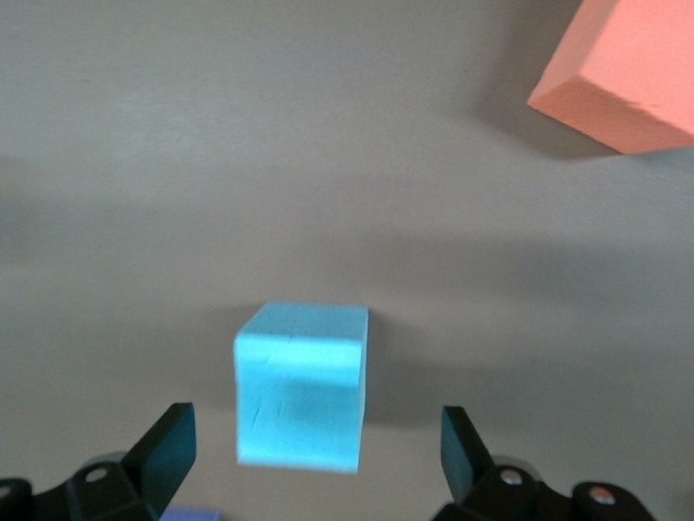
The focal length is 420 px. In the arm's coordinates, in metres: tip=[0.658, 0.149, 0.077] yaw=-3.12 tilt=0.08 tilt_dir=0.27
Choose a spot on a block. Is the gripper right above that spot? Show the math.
Block: pixel (299, 353)
Spot straight below the gripper: (329, 386)
Offset right in the image ≈ -0.013 m
Offset up in the image ≈ 0.015 m
Image right, in the arm's axes = (cos(yaw), sin(yaw)) = (cos(-3.12), sin(-3.12)) = (-1.000, -0.022)
Image up, in the arm's axes = (-sin(yaw), cos(yaw)) = (0.022, -1.000)
Move = offset right × image right + offset up × image up = -0.013 × (-1.000, -0.022) + 0.015 × (0.022, -1.000) = (0.013, -0.015) m
Goal = tip + move = (0.658, 0.149) + (0.013, -0.015) = (0.671, 0.134) m
Distance to move = √(0.013² + (-0.015)²) = 0.01985 m
Lined up (within 0.02 m)? 0.01985 < 0.02, so yes
